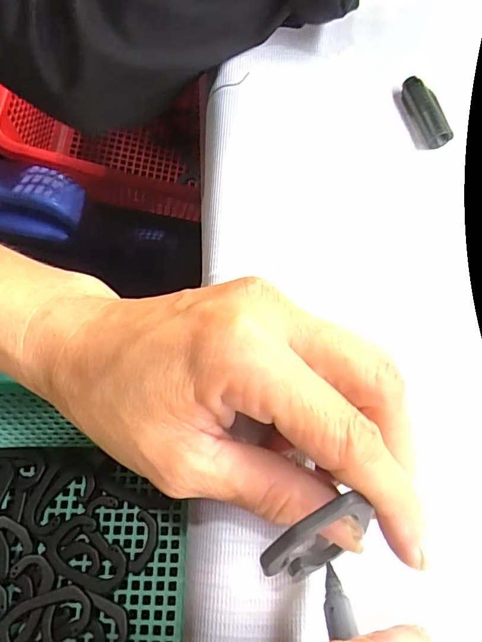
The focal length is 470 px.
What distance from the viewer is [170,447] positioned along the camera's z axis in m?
0.131

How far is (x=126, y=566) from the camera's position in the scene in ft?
0.945

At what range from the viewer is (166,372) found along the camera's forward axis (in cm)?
12.5

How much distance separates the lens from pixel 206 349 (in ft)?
0.394

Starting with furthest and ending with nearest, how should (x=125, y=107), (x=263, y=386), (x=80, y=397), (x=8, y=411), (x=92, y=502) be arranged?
1. (x=92, y=502)
2. (x=8, y=411)
3. (x=125, y=107)
4. (x=80, y=397)
5. (x=263, y=386)

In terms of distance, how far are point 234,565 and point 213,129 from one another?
215 millimetres

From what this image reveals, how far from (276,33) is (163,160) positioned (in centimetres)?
31.5

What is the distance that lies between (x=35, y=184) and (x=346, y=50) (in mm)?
285

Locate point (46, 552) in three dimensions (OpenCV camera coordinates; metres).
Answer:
(-0.122, 0.146, 0.293)

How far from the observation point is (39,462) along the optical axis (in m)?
0.320

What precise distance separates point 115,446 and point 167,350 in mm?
37

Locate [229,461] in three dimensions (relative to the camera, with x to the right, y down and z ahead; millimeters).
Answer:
(-3, 41, 134)

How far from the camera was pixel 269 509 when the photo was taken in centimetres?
13.3

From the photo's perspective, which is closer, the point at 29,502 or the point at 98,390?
the point at 98,390

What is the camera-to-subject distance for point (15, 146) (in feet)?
1.255

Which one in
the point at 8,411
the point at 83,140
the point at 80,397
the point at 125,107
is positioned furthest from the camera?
the point at 83,140

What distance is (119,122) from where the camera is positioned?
0.852ft

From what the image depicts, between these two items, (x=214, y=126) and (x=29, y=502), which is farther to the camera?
(x=29, y=502)

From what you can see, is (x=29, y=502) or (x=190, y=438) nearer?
(x=190, y=438)

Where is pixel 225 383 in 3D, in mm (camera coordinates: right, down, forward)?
(-4, 16, 120)

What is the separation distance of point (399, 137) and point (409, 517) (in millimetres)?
264

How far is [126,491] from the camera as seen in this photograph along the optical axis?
30.7cm

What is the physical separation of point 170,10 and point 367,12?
120mm
